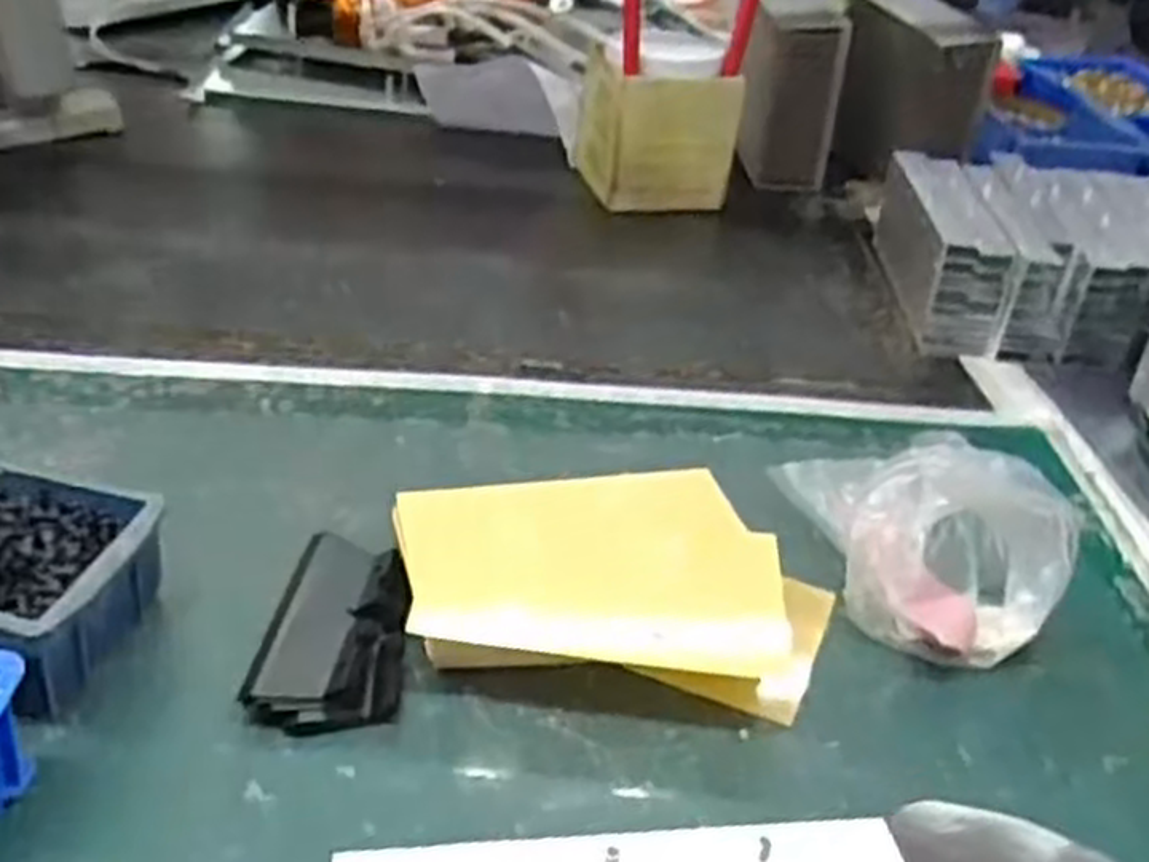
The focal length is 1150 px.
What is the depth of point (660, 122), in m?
0.926
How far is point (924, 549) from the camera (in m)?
0.518
